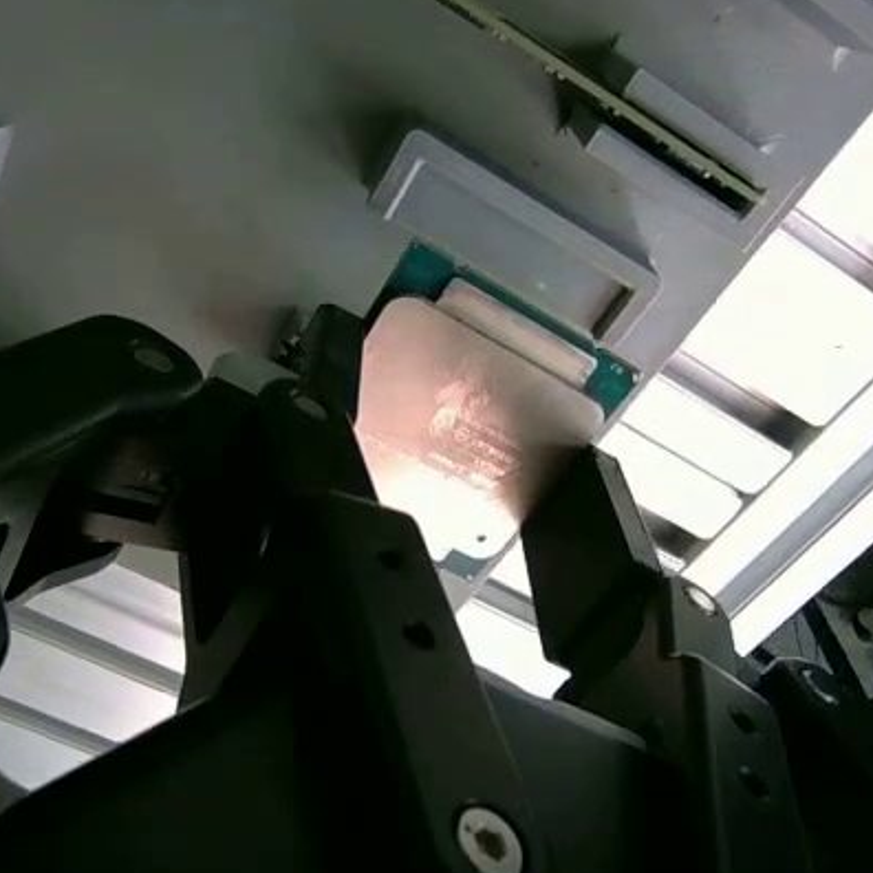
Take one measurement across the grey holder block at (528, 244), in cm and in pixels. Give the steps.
Real span ≈ 5.6 cm
Opposite edges: (389, 164), (639, 309)
Span in the image = √((639 − 389)² + (309 − 164)²) = 289 px
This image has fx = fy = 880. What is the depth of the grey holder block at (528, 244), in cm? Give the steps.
Depth = focal length × real span ÷ span in the image = 880 × 5.6 ÷ 289 = 17.1 cm
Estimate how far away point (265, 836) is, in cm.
6.4
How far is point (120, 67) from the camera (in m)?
0.16
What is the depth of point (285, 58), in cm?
16.1
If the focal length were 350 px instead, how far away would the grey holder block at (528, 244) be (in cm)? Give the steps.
Depth = focal length × real span ÷ span in the image = 350 × 5.6 ÷ 289 = 6.8 cm
